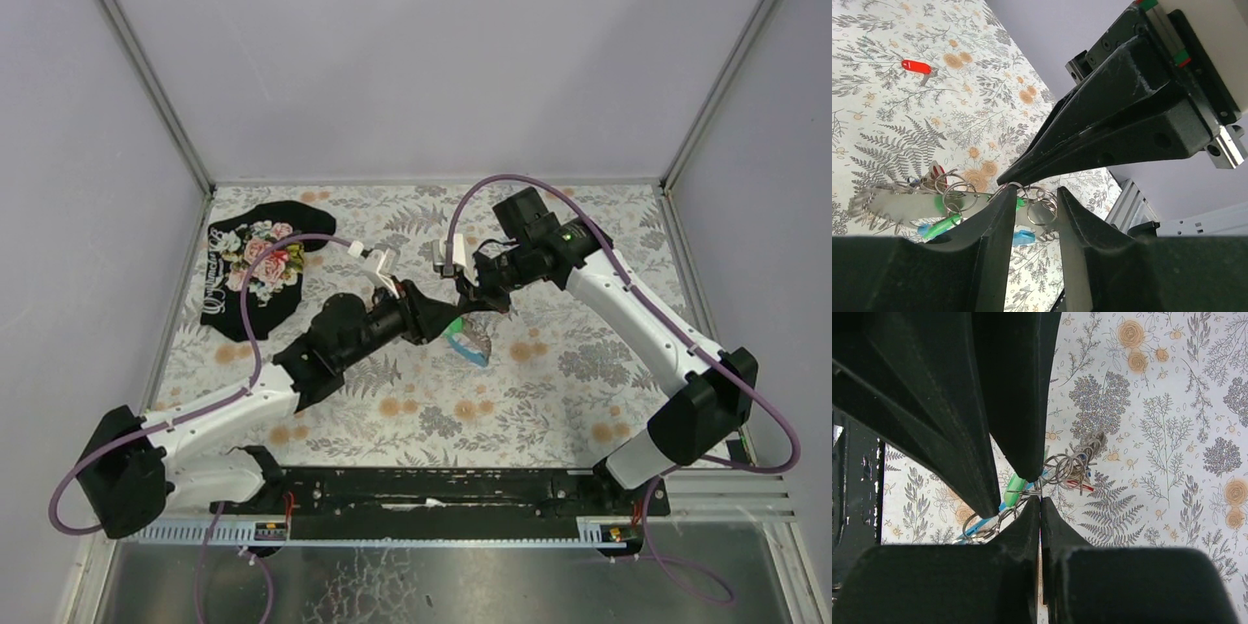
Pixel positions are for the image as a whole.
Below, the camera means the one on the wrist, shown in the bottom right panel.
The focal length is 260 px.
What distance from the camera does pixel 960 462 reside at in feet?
0.280

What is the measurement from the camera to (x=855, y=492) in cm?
34.7

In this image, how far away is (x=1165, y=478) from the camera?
0.379 meters

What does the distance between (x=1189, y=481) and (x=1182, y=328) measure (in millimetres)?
229

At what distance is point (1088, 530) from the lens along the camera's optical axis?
0.373m

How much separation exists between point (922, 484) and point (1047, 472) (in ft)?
0.575

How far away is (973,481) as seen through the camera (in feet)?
0.295

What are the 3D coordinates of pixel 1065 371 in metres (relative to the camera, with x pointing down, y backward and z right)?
(-0.141, -0.362, 0.032)

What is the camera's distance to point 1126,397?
37.0cm

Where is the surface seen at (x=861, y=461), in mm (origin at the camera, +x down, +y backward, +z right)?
(-13, -346, -248)

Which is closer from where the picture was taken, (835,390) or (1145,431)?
(835,390)

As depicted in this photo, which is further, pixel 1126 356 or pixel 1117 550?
pixel 1126 356

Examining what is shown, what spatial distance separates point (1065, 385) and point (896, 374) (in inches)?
12.43

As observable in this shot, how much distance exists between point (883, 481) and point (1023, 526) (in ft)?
1.086

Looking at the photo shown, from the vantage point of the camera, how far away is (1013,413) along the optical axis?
0.349ft

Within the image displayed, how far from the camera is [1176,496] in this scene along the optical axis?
381 millimetres

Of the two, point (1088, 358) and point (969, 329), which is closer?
point (969, 329)
